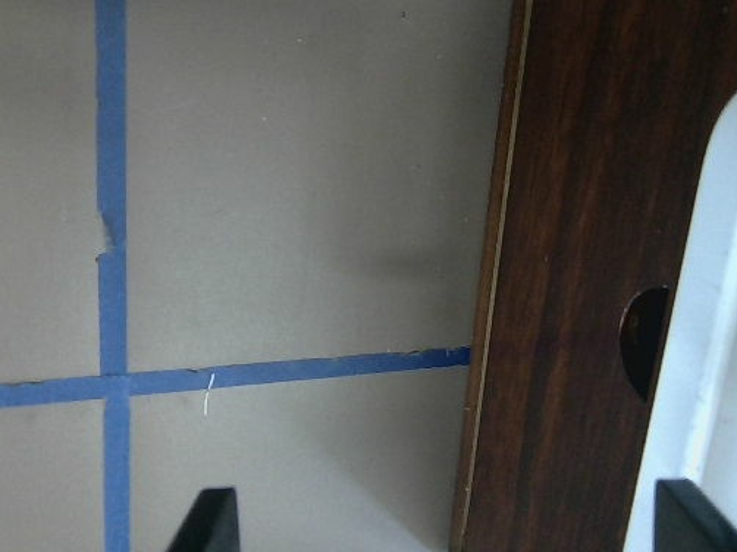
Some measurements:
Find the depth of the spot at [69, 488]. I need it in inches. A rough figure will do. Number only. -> 11
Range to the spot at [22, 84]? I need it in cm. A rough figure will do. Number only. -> 23
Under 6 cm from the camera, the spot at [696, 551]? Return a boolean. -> False
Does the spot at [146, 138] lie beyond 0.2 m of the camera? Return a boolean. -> True
